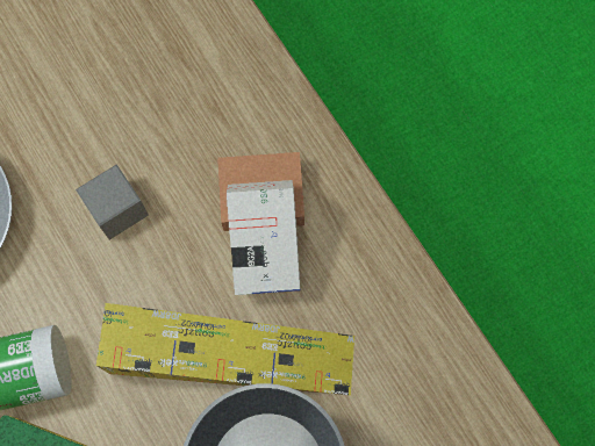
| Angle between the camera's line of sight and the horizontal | 73° |
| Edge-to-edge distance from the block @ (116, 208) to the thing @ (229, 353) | 6.5 cm |
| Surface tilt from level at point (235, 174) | 0° |
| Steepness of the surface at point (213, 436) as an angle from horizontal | 76° |
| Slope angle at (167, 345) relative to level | 15° |
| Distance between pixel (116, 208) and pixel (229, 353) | 14.8 cm |
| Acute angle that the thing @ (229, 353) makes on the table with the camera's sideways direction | 5° |
